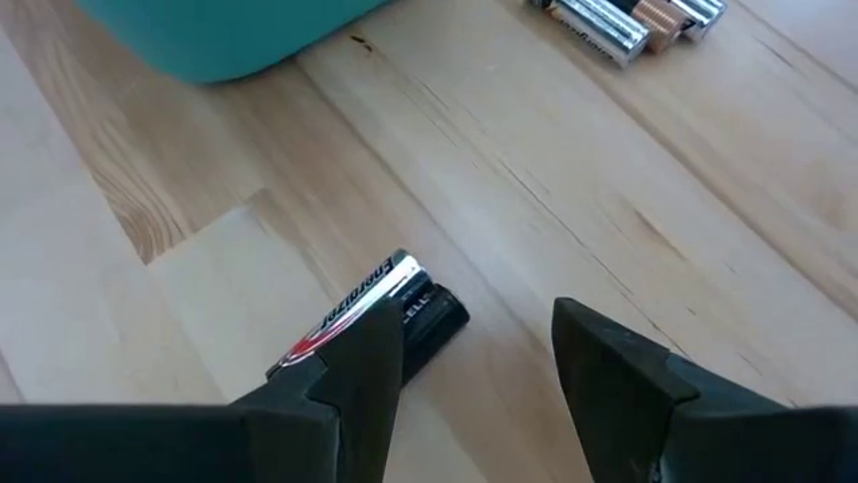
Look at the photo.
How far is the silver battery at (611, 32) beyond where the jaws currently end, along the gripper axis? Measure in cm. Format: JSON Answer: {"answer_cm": 7.0}
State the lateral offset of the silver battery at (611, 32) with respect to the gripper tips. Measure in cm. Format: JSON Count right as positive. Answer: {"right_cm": 5.1}
